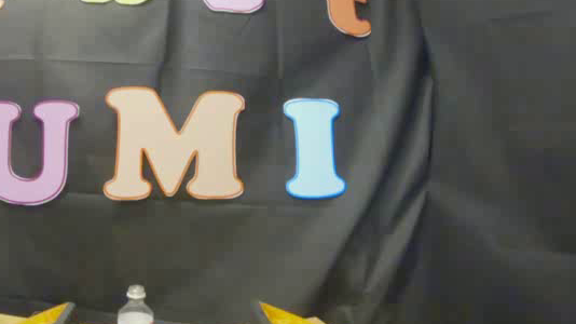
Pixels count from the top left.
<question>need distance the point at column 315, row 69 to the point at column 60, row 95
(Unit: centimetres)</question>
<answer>73.5</answer>
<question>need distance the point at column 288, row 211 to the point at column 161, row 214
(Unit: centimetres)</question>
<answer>33.3</answer>
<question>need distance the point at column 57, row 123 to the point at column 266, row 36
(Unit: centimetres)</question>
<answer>66.6</answer>
